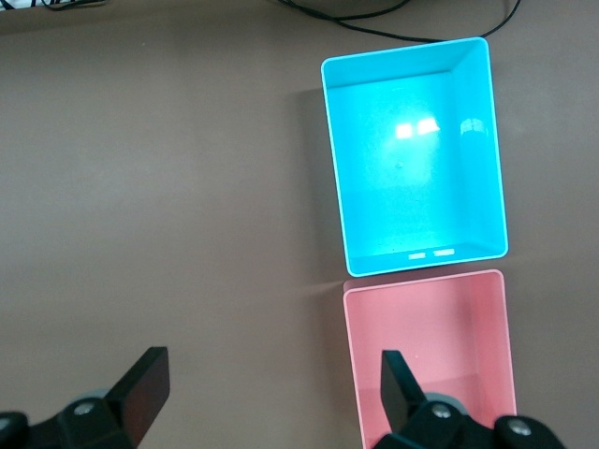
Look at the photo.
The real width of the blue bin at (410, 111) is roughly 25.4 centimetres.
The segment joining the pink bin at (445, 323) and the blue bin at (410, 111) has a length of 37.6 centimetres.
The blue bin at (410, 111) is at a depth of 62.3 centimetres.
